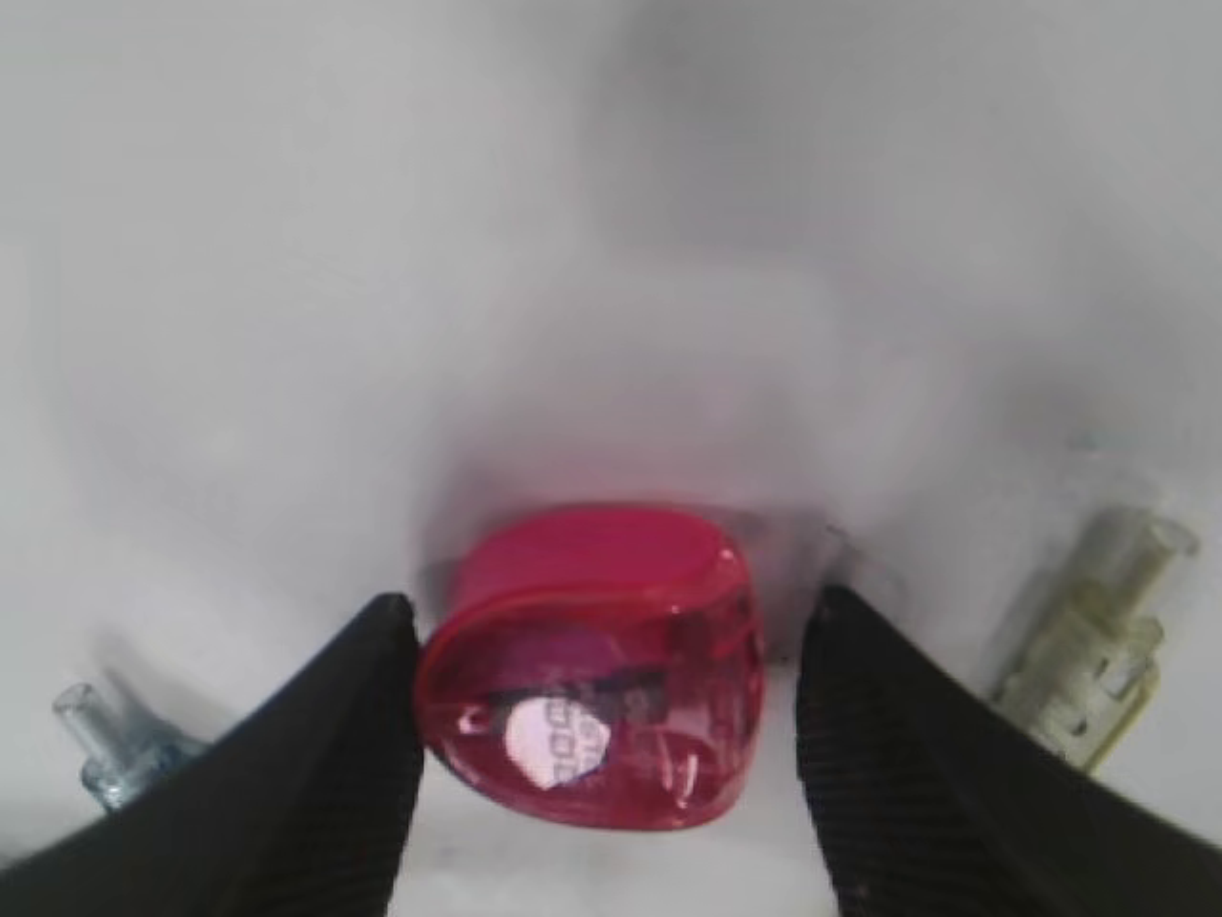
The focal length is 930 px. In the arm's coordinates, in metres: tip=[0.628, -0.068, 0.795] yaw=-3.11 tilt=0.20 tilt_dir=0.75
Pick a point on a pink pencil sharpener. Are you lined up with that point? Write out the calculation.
Pink pencil sharpener: at (594, 669)
Going straight down, the gripper lands at: (605, 620)
Gap right in the picture ≈ 0.000 m
Gap up in the picture ≈ 0.004 m
Picture right, in the arm's axes = (cos(yaw), sin(yaw)) = (cos(-3.11), sin(-3.11)) = (-1.000, -0.032)
Picture up, in the arm's axes = (-sin(yaw), cos(yaw)) = (0.032, -1.000)
Move = gap right · picture right + gap up · picture up = 0.000 · (-1.000, -0.032) + 0.004 · (0.032, -1.000) = (0.000, -0.004) m
Target = tip + move = (0.628, -0.068) + (0.000, -0.004) = (0.628, -0.072) m
Length of the move = √(0.000² + (-0.004)²) = 0.004 m
Lined up (within 0.02 m)? 0.004 < 0.02, so yes
